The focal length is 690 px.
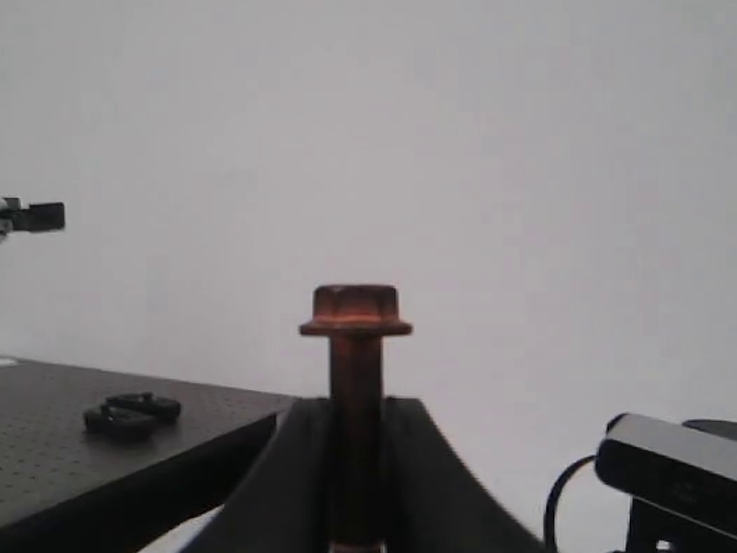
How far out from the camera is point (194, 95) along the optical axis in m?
1.02

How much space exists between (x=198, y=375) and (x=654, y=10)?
785mm

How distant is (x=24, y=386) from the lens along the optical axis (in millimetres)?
1034

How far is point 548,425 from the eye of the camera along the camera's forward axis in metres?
0.82

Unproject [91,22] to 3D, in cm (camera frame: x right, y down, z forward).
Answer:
(-44.7, -40.9, 109.5)

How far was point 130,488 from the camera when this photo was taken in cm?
67.4

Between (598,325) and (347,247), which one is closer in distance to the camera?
(598,325)

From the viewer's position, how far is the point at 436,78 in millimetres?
843

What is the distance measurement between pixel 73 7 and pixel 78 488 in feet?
2.68

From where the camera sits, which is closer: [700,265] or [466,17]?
[700,265]

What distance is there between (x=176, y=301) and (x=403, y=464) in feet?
3.38

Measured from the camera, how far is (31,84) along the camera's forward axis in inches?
46.56

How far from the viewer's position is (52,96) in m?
1.16

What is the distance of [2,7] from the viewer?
3.894ft

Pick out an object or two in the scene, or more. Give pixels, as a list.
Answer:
- upright bolt [355,361]

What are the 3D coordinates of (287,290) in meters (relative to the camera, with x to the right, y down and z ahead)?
(-0.115, 0.020, 0.976)

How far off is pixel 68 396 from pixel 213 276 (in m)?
0.26

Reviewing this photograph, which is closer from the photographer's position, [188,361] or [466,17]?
[466,17]
